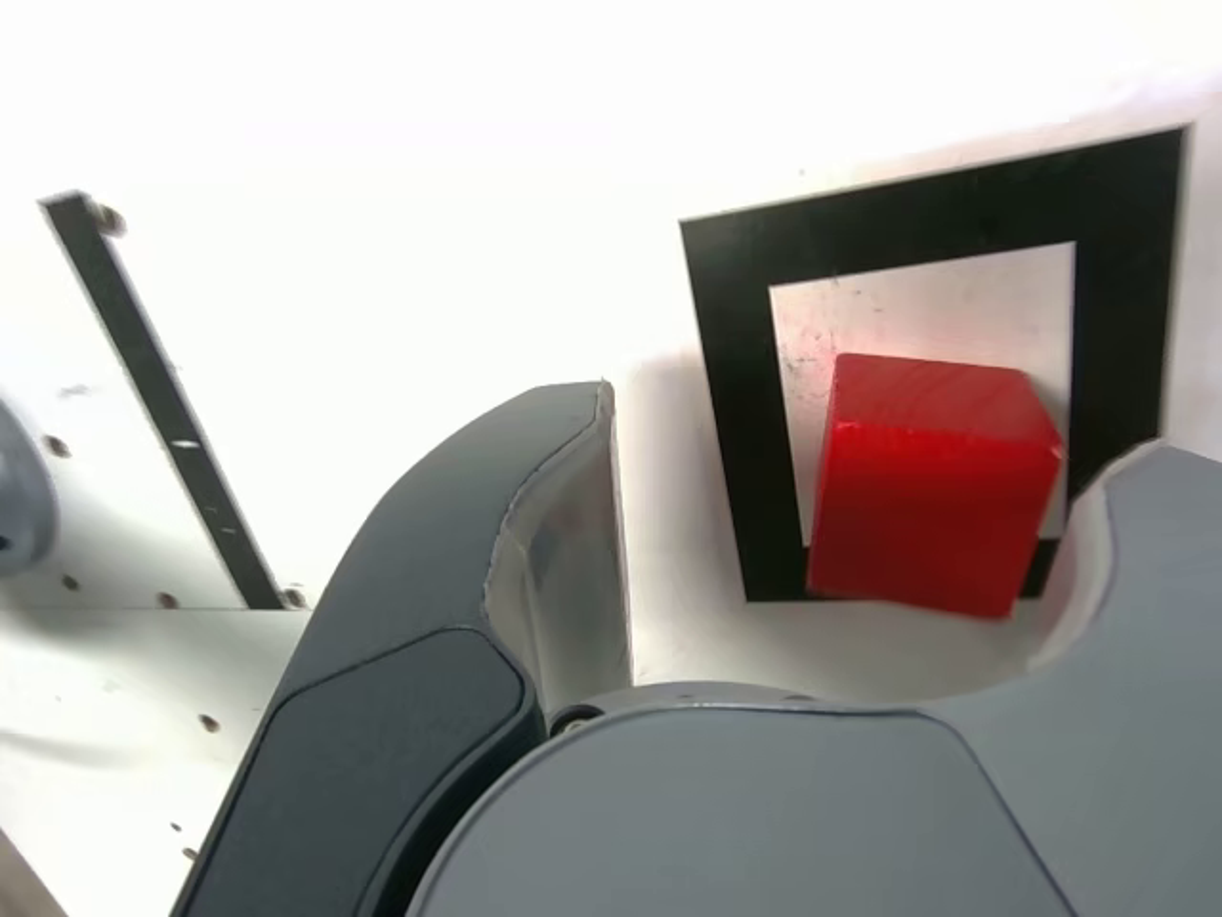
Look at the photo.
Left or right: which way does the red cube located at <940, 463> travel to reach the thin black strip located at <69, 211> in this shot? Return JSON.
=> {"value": "left"}
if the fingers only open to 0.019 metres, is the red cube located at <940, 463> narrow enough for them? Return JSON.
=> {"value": false}
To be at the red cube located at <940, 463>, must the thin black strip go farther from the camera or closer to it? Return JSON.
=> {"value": "closer"}
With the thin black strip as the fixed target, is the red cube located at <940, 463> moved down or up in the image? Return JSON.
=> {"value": "up"}
